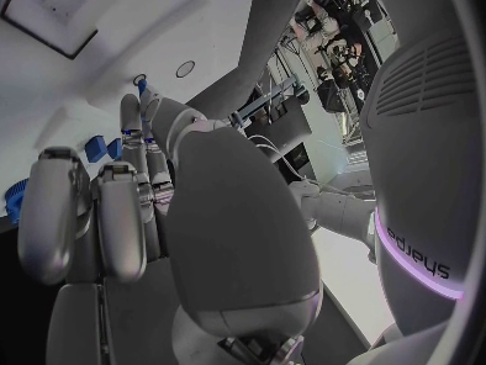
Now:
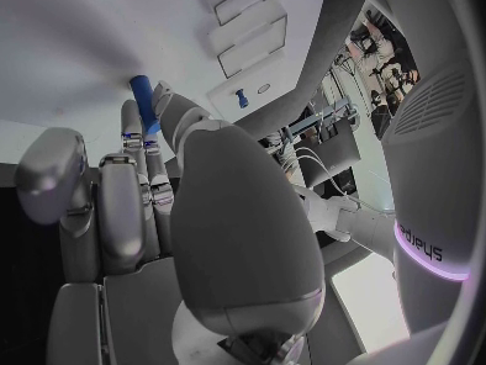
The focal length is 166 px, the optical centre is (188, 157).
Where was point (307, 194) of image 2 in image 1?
hidden
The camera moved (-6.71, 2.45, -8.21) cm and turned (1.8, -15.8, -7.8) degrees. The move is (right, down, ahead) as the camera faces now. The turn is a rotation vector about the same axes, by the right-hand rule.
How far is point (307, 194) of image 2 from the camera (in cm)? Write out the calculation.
Same point in image 1: hidden, so can't triangulate
Estimated depth ≈ 33.6 cm
